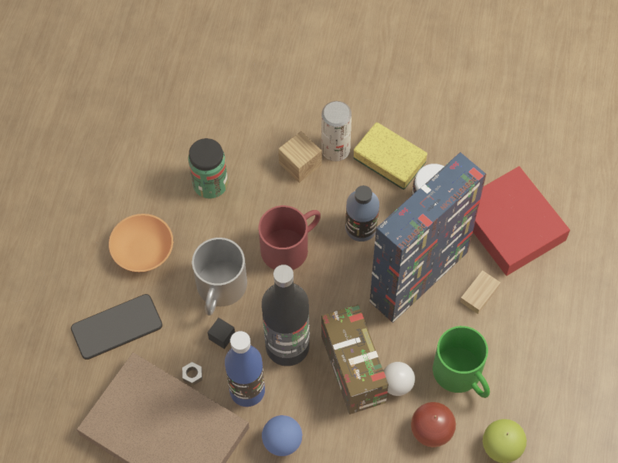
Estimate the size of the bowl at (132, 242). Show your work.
True size ≈ 11.2 cm
Edge pixels: (109, 242), (172, 242)
Size in the image = 172 − 109 = 63 px
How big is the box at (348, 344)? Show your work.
True size ≈ 17.0 cm
Edge pixels: (337, 311), (371, 407)
Size in the image = √((371 − 337)² + (407 − 311)²) = 102 px
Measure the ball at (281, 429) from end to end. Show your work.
True size ≈ 6.5 cm
Edge pixels: (281, 415), (281, 455)
Size in the image = 455 − 415 = 40 px
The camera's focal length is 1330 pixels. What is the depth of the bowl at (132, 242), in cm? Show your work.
Depth = focal length × true size ÷ size in the image = 1330 × 11.2 ÷ 63 = 236.4 cm
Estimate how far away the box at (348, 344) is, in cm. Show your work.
Depth = focal length × true size ÷ size in the image = 1330 × 17.0 ÷ 102 = 221.7 cm
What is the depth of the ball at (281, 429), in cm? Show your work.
Depth = focal length × true size ÷ size in the image = 1330 × 6.5 ÷ 40 = 216.1 cm
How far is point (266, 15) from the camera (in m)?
2.602
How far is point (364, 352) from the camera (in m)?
2.191
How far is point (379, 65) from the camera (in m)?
2.549
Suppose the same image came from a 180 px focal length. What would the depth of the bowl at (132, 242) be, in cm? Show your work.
Depth = focal length × true size ÷ size in the image = 180 × 11.2 ÷ 63 = 32.0 cm
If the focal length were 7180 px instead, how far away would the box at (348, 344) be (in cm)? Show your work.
Depth = focal length × true size ÷ size in the image = 7180 × 17.0 ÷ 102 = 1196.7 cm
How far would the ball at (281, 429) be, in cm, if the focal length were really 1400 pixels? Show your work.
Depth = focal length × true size ÷ size in the image = 1400 × 6.5 ÷ 40 = 227.5 cm
